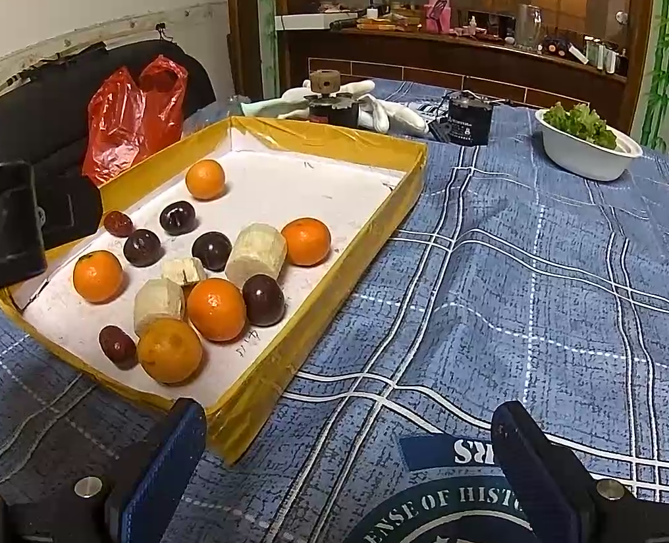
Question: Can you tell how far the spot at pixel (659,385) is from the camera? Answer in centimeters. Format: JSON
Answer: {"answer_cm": 17.8}

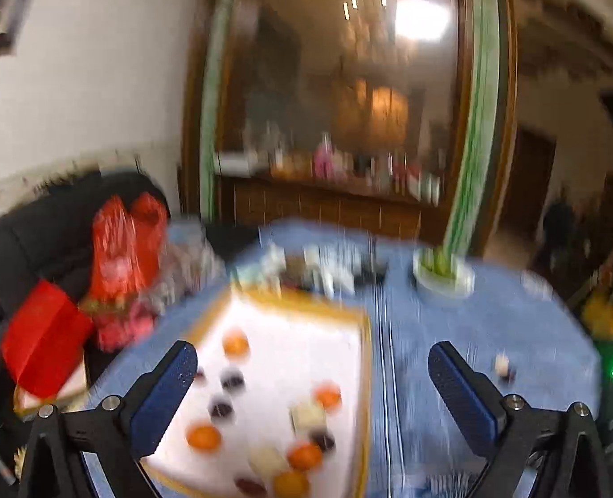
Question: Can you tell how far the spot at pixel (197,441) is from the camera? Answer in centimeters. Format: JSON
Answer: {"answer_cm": 20.0}

